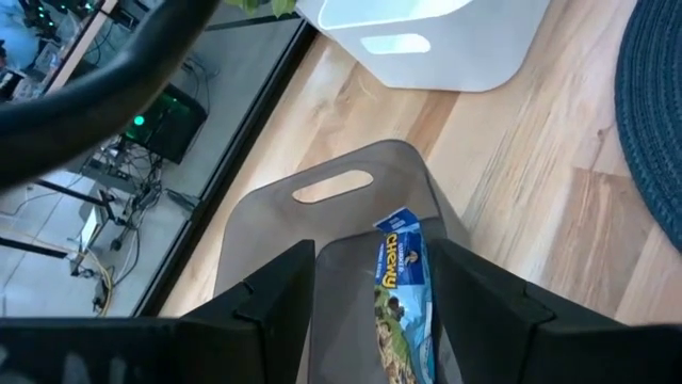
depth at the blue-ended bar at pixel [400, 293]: 198 millimetres
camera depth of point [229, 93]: 2484 millimetres
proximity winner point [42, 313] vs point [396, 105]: point [396, 105]
